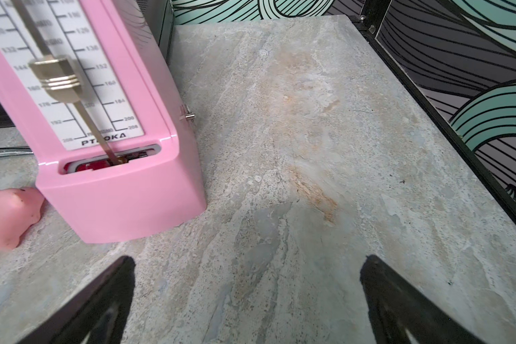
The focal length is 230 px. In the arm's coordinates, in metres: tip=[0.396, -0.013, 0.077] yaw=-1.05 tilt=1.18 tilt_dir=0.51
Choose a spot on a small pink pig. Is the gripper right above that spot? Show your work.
Small pink pig: pixel (0, 219)
Spot straight below the gripper: (240, 301)
Gap right in the picture ≈ -0.174 m
Gap up in the picture ≈ 0.041 m
Picture right, in the arm's axes = (cos(yaw), sin(yaw)) = (cos(-1.05), sin(-1.05)) = (0.498, -0.867)
Picture up, in the arm's axes = (-sin(yaw), cos(yaw)) = (0.867, 0.498)
Move = gap right · picture right + gap up · picture up = -0.174 · (0.498, -0.867) + 0.041 · (0.867, 0.498) = (-0.051, 0.171) m
Goal = tip + move = (0.396, -0.013) + (-0.051, 0.171) = (0.345, 0.158) m
Length of the move = √((-0.051)² + 0.171²) = 0.178 m
Lined up (within 0.02 m)? 0.178 ≥ 0.02, so no
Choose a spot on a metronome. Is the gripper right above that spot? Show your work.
Metronome: pixel (109, 191)
Spot straight below the gripper: (240, 301)
Gap right in the picture ≈ -0.088 m
Gap up in the picture ≈ 0.049 m
Picture right, in the arm's axes = (cos(yaw), sin(yaw)) = (cos(-1.05), sin(-1.05)) = (0.498, -0.867)
Picture up, in the arm's axes = (-sin(yaw), cos(yaw)) = (0.867, 0.498)
Move = gap right · picture right + gap up · picture up = -0.088 · (0.498, -0.867) + 0.049 · (0.867, 0.498) = (-0.001, 0.101) m
Goal = tip + move = (0.396, -0.013) + (-0.001, 0.101) = (0.395, 0.088) m
Length of the move = √((-0.001)² + 0.101²) = 0.101 m
Lined up (within 0.02 m)? 0.101 ≥ 0.02, so no
